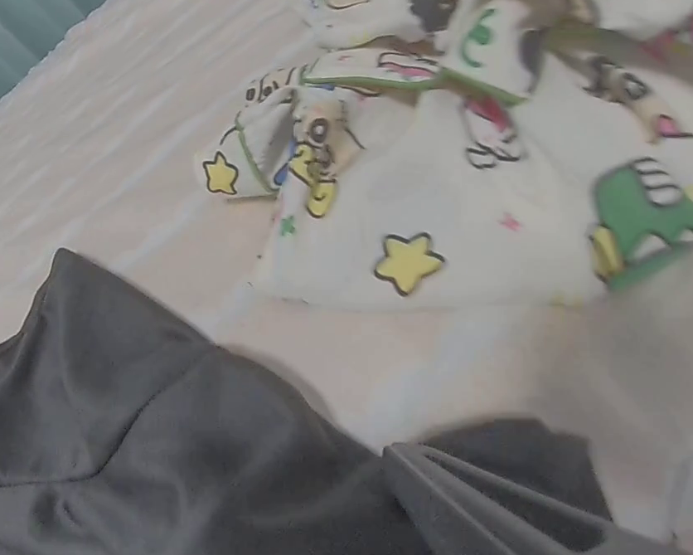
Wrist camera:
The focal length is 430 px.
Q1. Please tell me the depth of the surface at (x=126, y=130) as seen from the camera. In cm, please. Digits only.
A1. 31.9

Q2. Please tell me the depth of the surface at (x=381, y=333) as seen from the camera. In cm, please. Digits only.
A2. 15.7

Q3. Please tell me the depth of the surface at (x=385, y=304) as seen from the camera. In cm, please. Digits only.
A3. 15.5

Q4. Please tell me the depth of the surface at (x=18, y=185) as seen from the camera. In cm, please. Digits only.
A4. 36.8

